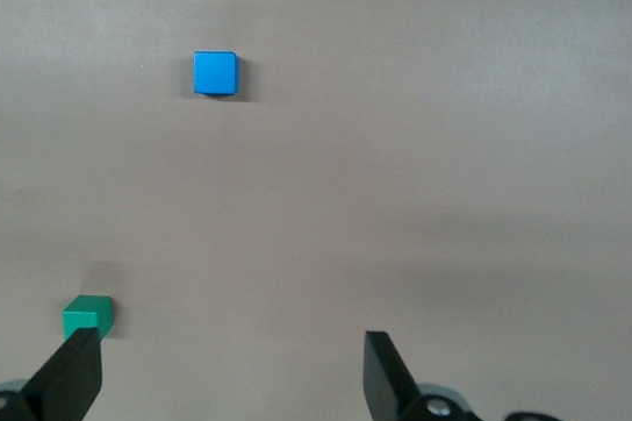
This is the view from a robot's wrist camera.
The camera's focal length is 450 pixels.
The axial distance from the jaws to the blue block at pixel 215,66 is 39 centimetres.
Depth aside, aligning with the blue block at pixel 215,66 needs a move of 5 centimetres left and 15 centimetres up.
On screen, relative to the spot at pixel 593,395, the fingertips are higher.
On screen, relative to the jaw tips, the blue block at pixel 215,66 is higher.
